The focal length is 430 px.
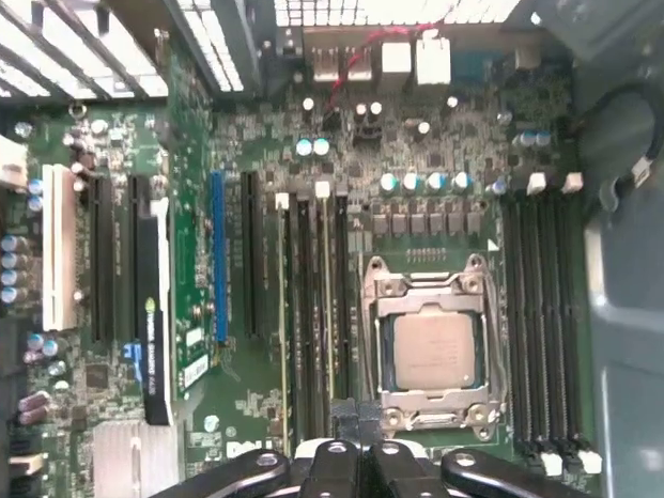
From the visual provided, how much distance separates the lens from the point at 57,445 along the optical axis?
0.223m

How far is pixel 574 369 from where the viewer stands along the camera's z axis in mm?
232

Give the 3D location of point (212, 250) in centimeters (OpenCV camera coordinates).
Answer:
(-6.2, 0.1, 21.9)

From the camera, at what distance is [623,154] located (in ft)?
0.693

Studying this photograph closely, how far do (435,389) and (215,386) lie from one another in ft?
0.390

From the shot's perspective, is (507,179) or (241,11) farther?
(507,179)

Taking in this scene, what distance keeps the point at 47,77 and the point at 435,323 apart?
23.3 centimetres

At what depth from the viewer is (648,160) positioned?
0.195 metres

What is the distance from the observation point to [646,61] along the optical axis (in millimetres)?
190

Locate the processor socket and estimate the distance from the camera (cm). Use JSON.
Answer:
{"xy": [429, 354], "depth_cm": 22.5}

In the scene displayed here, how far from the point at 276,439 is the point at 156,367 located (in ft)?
0.315

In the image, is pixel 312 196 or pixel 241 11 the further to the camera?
pixel 312 196

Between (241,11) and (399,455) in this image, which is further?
(241,11)

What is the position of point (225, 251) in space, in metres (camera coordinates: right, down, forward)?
(-0.059, 0.001, 0.232)

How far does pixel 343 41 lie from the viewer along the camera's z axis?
218 mm

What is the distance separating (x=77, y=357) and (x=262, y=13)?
0.200 m

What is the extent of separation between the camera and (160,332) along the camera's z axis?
16.1cm

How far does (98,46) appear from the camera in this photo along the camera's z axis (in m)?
0.181
